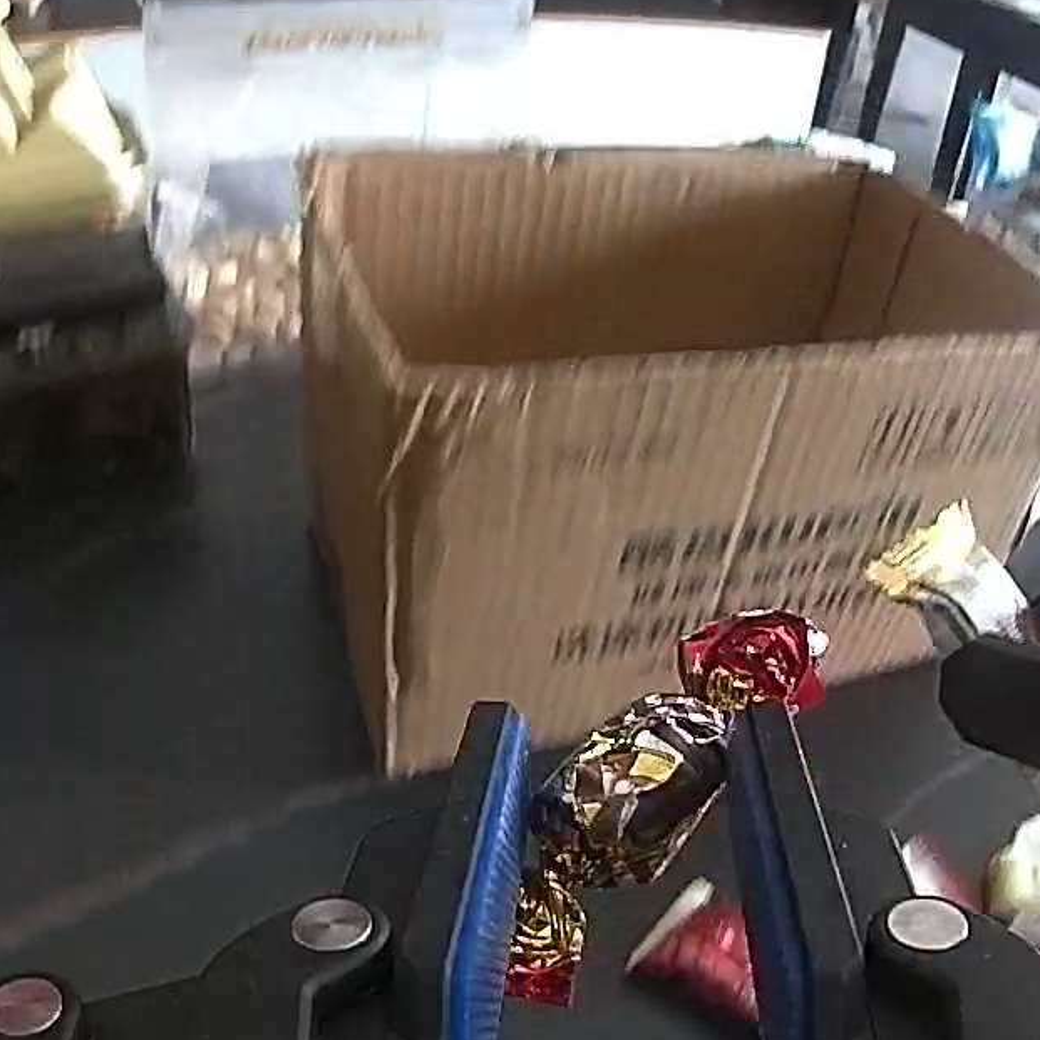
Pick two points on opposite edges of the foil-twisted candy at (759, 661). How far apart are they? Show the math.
Actual size ≈ 1.9 cm
Endpoints: (679, 661), (818, 661)
Size in the image = 818 - 679 = 139 px
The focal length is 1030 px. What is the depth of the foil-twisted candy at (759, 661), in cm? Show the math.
Depth = focal length * actual size / size in the image = 1030 * 1.9 / 139 = 14.1 cm
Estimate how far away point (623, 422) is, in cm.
25.1
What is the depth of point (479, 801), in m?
0.10
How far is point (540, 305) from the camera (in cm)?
39.4
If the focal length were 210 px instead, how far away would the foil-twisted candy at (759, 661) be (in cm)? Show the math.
Depth = focal length * actual size / size in the image = 210 * 1.9 / 139 = 2.9 cm
